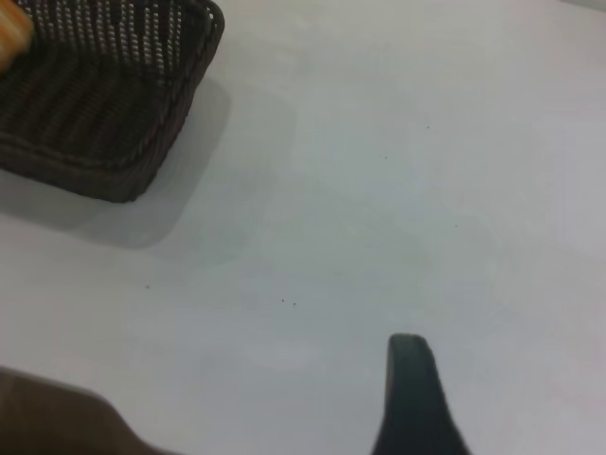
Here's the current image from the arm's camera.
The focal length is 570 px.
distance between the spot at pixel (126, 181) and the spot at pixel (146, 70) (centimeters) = 18.4
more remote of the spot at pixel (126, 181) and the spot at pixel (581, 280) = spot at pixel (581, 280)
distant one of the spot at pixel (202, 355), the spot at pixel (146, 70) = spot at pixel (146, 70)
